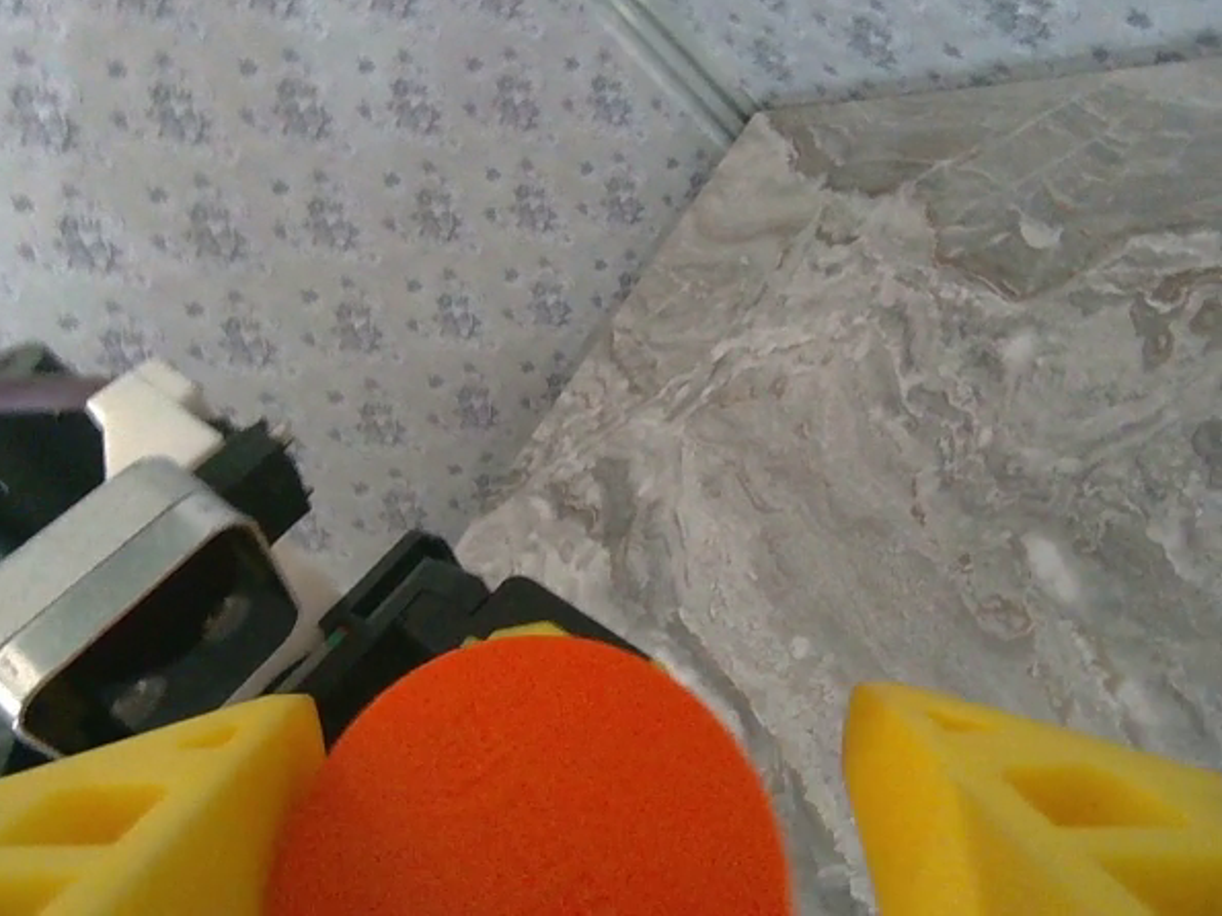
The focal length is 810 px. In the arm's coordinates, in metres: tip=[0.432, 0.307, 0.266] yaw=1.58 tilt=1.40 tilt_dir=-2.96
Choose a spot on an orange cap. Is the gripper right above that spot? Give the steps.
Orange cap: at (526, 777)
Where the gripper would land: (582, 727)
Offset right in the picture ≈ 0.001 m
Offset up in the picture ≈ -0.009 m
Picture right, in the arm's axes = (cos(yaw), sin(yaw)) = (cos(1.58), sin(1.58)) = (-0.009, 1.000)
Picture up, in the arm's axes = (-sin(yaw), cos(yaw)) = (-1.000, -0.009)
Move = offset right * picture right + offset up * picture up = 0.001 * (-0.009, 1.000) + (-0.009) * (-1.000, -0.009) = (0.009, 0.001) m
Target = tip + move = (0.432, 0.307) + (0.009, 0.001) = (0.441, 0.308) m
Length of the move = sqrt(0.009^2 + 0.001^2) = 0.009 m
Lined up (within 0.02 m)? 0.009 < 0.02, so yes
